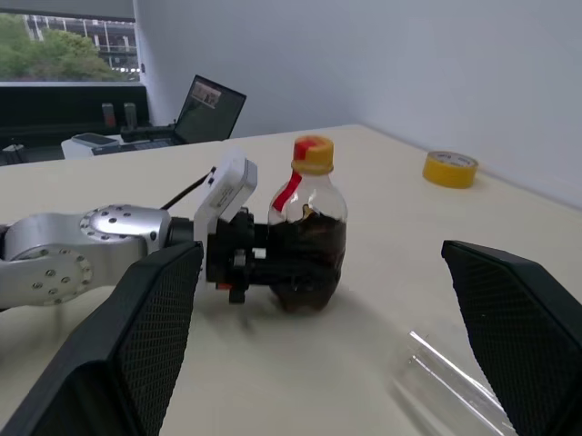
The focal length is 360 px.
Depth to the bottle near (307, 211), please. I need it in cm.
27.1
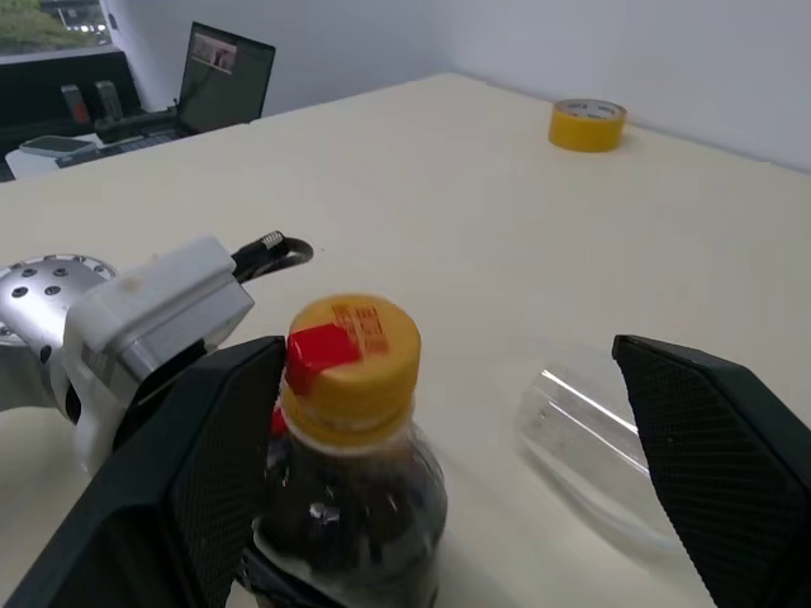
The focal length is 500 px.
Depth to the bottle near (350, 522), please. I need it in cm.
12.1
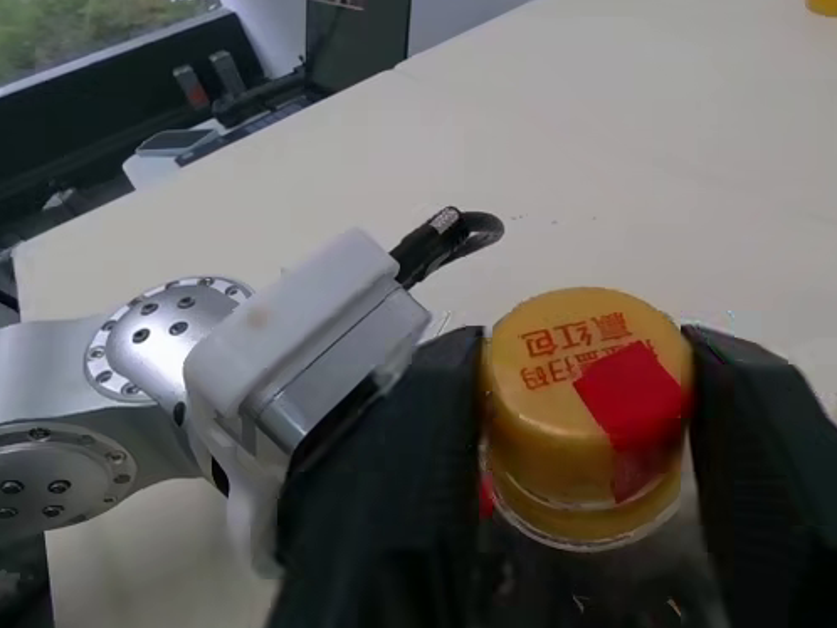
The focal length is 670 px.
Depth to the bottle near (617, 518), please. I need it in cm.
9.0
